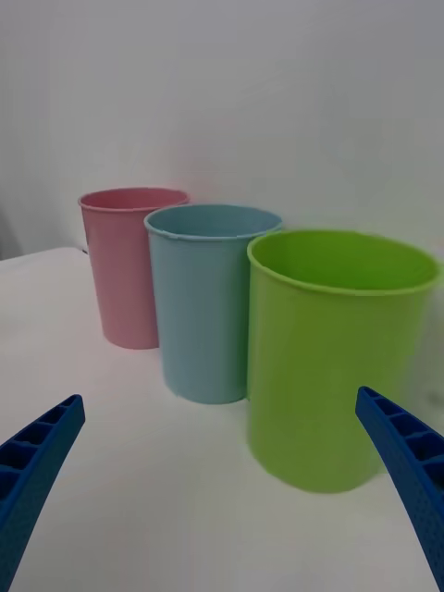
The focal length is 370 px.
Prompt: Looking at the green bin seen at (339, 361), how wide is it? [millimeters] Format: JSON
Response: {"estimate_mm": 143}

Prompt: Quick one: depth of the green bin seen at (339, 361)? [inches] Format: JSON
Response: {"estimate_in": 11.2}

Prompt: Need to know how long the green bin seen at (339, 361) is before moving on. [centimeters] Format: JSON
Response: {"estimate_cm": 26.3}

